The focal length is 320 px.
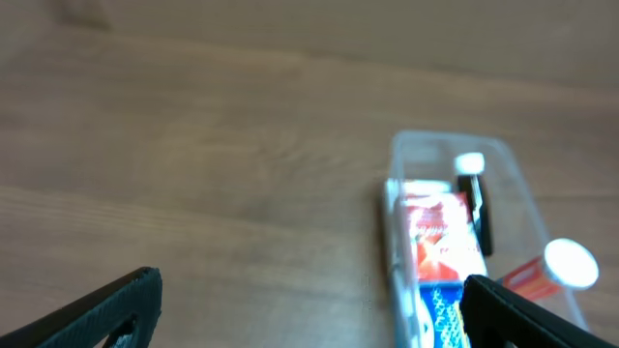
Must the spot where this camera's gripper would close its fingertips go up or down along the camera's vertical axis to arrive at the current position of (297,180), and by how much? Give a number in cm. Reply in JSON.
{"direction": "up", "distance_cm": 2.7}

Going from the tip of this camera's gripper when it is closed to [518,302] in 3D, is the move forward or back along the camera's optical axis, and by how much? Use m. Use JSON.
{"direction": "back", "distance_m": 0.022}

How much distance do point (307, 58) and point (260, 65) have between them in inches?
3.50

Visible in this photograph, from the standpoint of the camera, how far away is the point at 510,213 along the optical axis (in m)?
0.408

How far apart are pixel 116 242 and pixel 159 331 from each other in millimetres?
119

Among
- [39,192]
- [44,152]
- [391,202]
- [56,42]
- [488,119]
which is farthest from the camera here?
[56,42]

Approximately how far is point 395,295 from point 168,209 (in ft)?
0.937

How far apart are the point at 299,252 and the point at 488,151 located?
245 mm

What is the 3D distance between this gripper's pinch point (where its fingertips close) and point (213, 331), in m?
0.270

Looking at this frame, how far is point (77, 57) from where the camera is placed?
55.8 cm

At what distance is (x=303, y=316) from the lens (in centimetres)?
32.8

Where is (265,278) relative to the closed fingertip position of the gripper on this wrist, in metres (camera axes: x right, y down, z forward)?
(-0.050, 0.082, 0.254)

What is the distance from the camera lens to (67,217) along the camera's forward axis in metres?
0.378

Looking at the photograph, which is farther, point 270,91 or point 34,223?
point 270,91

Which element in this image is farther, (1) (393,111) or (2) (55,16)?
(2) (55,16)

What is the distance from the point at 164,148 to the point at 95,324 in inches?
16.46

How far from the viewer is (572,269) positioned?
228mm

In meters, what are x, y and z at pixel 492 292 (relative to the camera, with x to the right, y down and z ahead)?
(0.047, 0.030, 0.080)

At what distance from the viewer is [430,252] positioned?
0.998 feet

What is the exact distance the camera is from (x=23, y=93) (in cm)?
49.7

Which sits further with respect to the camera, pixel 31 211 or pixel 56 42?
pixel 56 42

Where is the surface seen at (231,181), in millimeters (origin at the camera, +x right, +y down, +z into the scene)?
(-106, 8, 421)

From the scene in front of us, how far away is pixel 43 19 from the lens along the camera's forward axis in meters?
0.586

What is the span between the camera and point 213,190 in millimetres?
411

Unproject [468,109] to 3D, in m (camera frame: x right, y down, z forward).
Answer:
(0.269, -0.112, 0.534)

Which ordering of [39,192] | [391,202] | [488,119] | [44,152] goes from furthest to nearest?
[488,119] > [44,152] > [39,192] > [391,202]

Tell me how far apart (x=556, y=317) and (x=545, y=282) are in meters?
0.229
